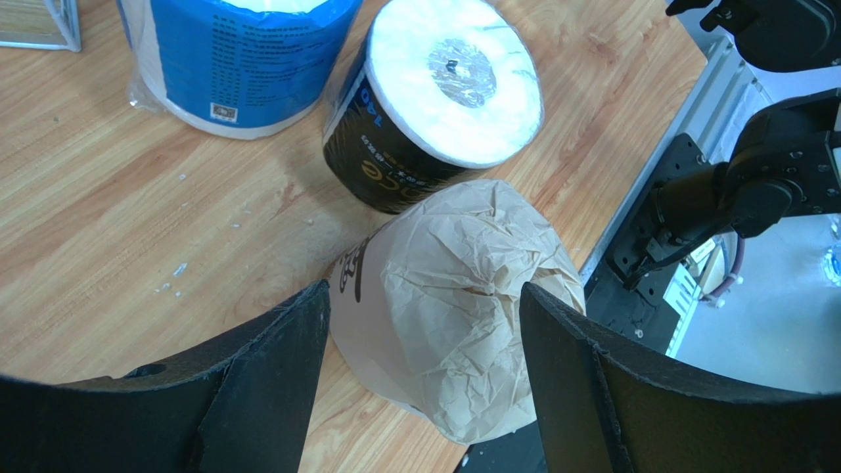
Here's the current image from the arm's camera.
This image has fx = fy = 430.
> Which way should I jog the tool to line it up with the tan-wrapped roll at (x=454, y=306), left or right?
right
> Quick check: fingertips to the blue-wrapped roll at (x=236, y=60), along the approach axis, how far? No need to be exact.
roughly 10 cm
> Is the gripper currently to the right of the blue-wrapped roll at (x=236, y=60), so that it must move left?
yes
> Determine the left-right offset of the white barcode sticker at (x=224, y=113) from the fingertips. No need to be exact.
11 cm to the left
> distance from camera to the dark-wrapped roll at (x=435, y=103)? No need to be exact.
roughly 21 cm
